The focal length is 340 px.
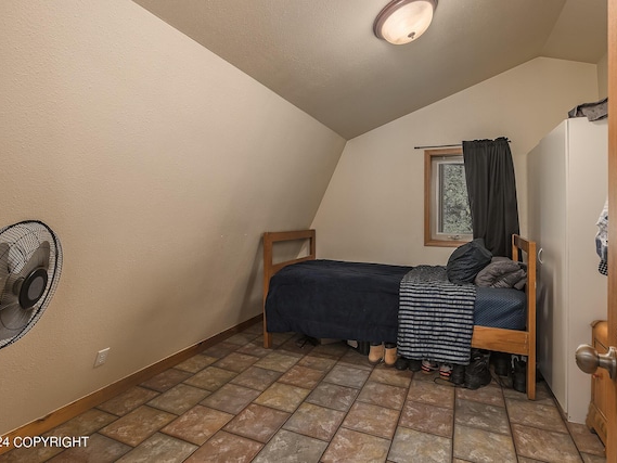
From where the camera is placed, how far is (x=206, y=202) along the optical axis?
218 cm

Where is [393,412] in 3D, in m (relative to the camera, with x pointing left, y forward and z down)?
(-0.50, 2.02, 1.07)

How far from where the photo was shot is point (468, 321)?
2.28 m

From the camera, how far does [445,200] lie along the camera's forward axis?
11.7 feet

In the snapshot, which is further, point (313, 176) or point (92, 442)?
point (313, 176)

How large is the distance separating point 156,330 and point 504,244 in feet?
9.71

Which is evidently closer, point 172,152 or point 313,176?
point 172,152

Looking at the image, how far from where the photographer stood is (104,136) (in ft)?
4.71

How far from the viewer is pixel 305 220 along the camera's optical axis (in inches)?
153

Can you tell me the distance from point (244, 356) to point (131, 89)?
2.15 m

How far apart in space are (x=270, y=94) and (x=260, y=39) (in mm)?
515

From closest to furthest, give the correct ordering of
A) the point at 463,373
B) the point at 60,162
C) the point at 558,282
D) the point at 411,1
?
the point at 60,162 < the point at 411,1 < the point at 558,282 < the point at 463,373

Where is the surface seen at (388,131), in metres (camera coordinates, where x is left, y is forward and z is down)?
(-0.86, 3.67, -1.07)

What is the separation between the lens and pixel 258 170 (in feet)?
8.26

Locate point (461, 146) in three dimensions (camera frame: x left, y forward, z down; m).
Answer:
(-1.51, 3.37, -0.84)

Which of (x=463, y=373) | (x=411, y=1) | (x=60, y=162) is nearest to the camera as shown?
(x=60, y=162)

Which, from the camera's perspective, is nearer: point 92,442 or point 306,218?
point 92,442

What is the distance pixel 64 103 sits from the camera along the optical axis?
4.13ft

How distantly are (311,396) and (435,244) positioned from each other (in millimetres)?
2048

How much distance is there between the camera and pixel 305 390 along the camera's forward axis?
229 centimetres

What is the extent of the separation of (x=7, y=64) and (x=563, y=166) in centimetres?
249

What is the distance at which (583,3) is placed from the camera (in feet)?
7.02

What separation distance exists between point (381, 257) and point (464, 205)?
1.01 metres
